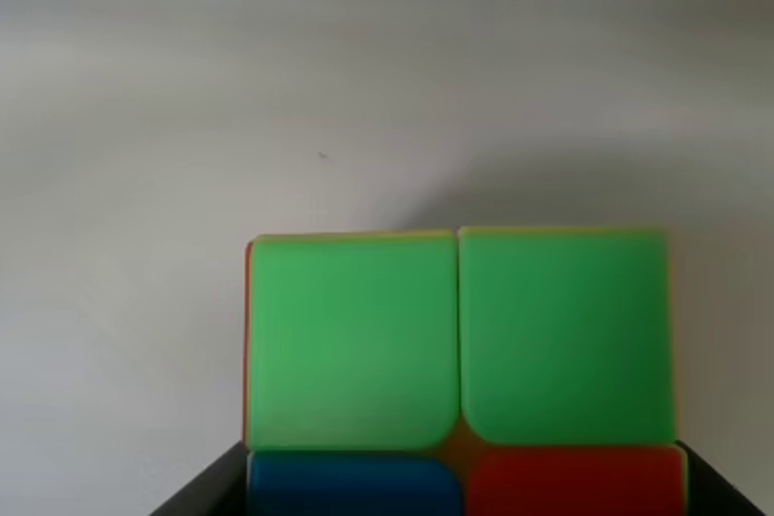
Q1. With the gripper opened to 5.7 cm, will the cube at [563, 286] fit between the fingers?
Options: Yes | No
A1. Yes

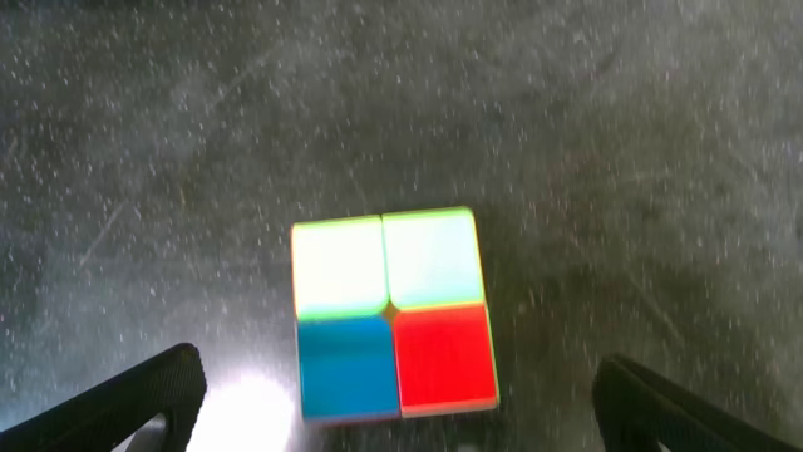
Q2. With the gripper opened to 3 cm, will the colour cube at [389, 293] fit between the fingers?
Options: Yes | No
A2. No

